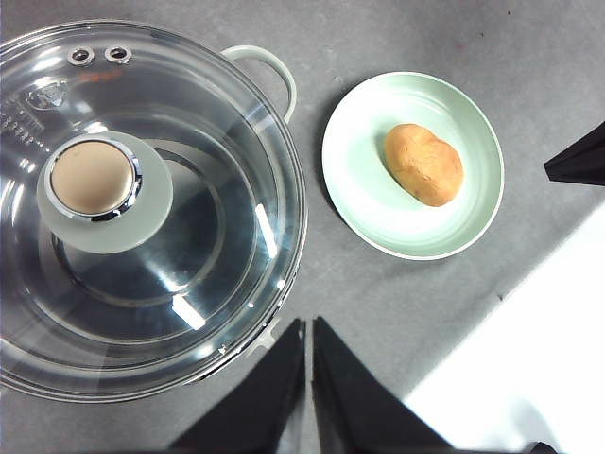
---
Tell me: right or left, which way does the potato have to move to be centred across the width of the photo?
left

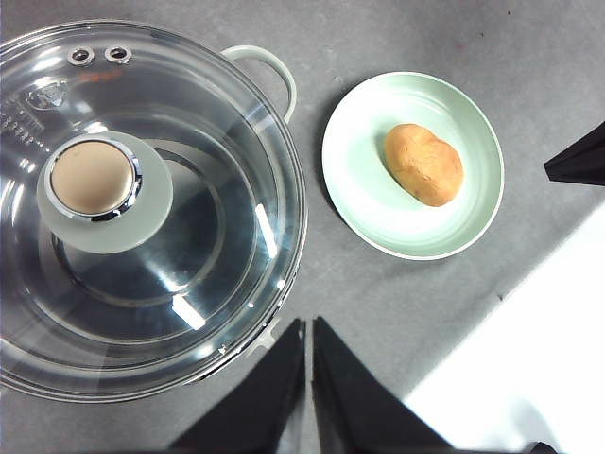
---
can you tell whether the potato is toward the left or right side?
right

